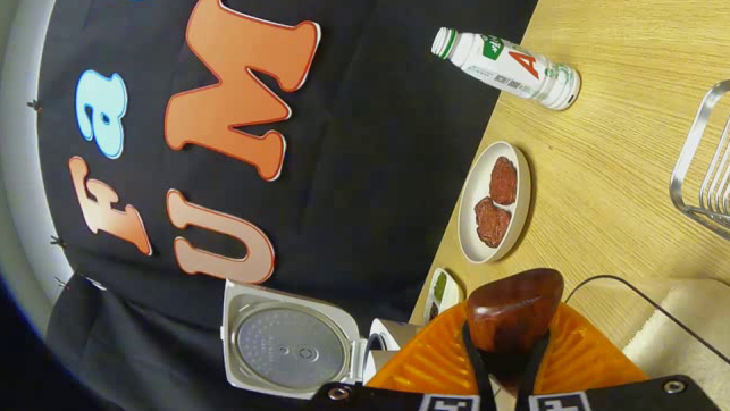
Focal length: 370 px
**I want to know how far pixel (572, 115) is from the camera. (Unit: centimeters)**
34.5 cm.

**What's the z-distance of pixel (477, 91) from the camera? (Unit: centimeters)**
65.3 cm.

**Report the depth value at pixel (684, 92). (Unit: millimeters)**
183 mm.

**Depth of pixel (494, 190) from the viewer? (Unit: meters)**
0.508 m.

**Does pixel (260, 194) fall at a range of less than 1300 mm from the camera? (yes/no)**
Yes.

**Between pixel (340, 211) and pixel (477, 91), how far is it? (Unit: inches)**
16.8 in.

